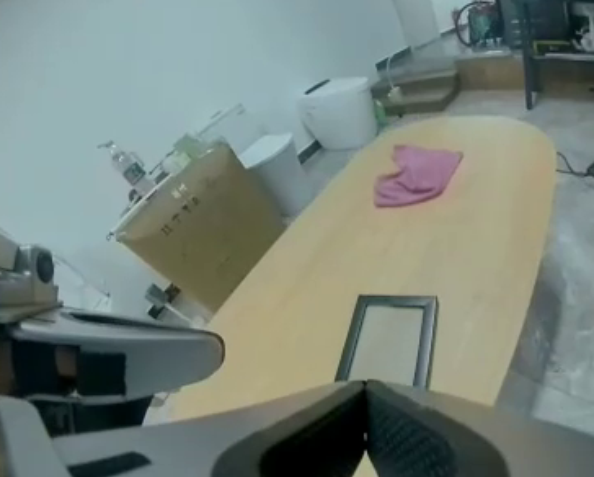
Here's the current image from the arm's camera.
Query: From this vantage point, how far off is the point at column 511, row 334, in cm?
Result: 18.4 centimetres
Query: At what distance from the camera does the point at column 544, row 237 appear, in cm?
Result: 22.3 centimetres
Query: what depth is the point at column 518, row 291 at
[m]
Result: 0.207 metres
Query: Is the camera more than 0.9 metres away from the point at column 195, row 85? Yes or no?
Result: yes
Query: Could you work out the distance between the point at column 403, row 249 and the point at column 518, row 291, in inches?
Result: 7.0 inches
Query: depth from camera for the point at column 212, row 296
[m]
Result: 1.102 metres
